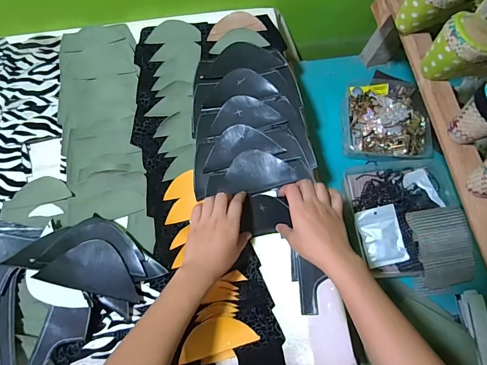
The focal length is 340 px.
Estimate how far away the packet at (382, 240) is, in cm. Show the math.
Edge pixels: (372, 208), (390, 265)
True size ≈ 10.4 cm
Size in pixels = √((390 - 372)² + (265 - 208)²) = 60 px
Depth = focal length · true size / size in pixels = 340 · 10.4 / 60 = 58.9 cm
